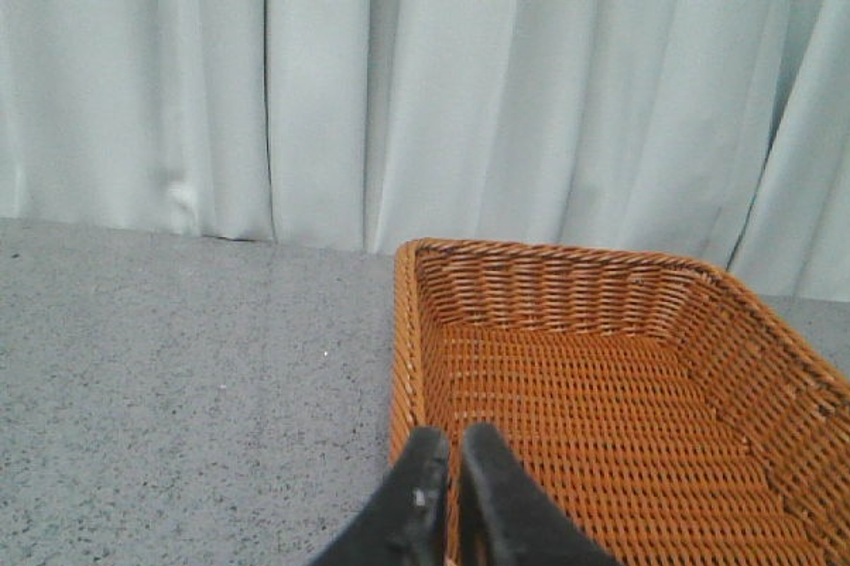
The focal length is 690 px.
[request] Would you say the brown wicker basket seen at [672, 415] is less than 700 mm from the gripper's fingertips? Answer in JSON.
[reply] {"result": true}
